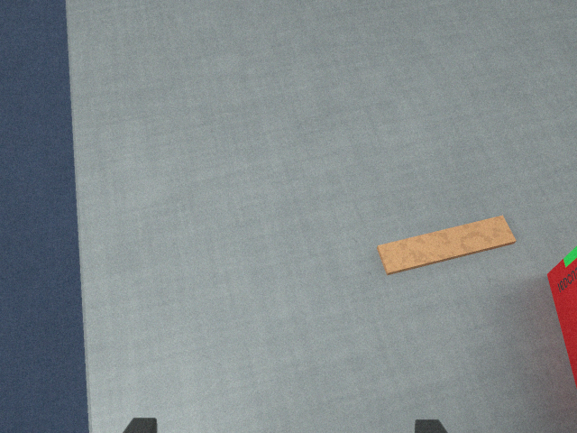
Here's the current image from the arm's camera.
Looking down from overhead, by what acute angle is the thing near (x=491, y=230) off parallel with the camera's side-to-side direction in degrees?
14°
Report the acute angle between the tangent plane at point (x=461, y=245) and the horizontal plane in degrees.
0°
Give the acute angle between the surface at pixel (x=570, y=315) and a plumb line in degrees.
0°
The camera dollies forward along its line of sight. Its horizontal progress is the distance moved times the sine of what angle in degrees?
29°
